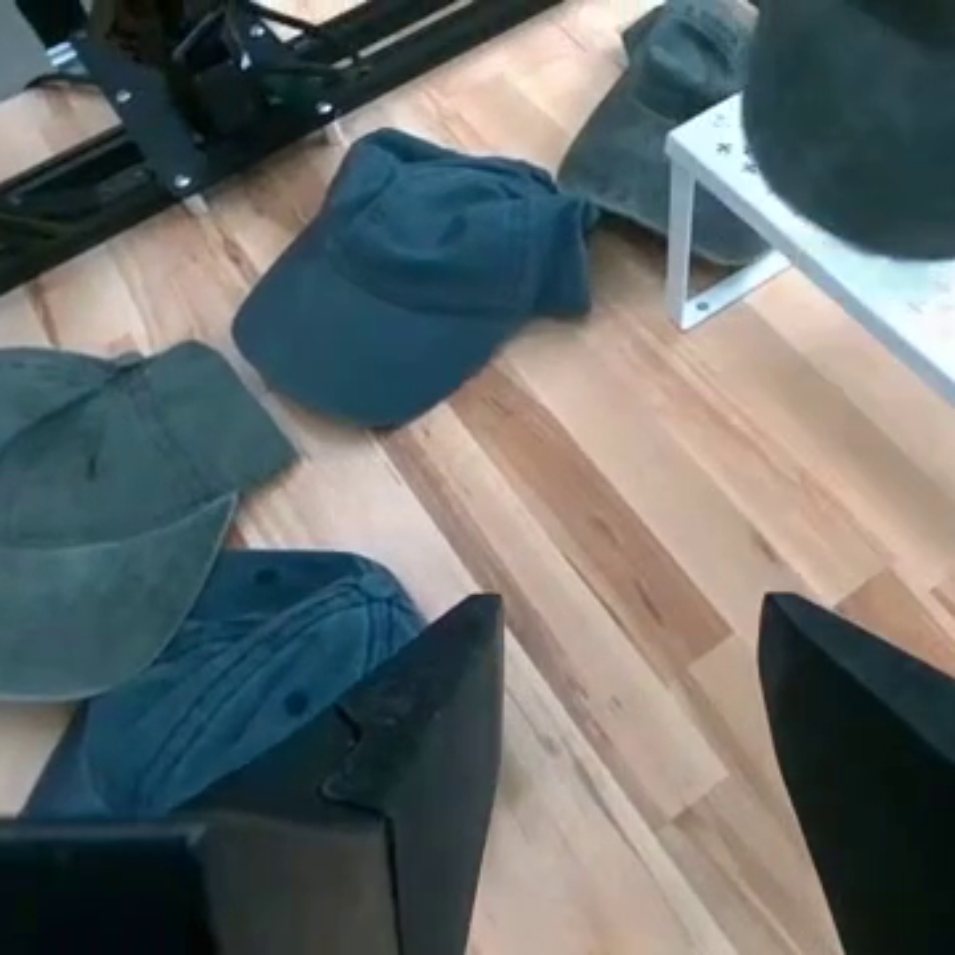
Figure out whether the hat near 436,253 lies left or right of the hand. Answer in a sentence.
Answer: Horizontally, the hat near 436,253 is offset from the gripper to the left.
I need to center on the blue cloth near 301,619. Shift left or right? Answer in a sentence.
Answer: The lateral correction needed for the blue cloth near 301,619 is to the left.
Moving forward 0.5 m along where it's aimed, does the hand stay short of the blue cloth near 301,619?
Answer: Nope
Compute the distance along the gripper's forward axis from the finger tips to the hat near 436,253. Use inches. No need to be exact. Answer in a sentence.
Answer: Projected onto the approach axis, the distance from the fingertips to the hat near 436,253 comes to 15 in.
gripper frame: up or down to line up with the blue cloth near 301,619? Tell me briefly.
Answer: Go down.
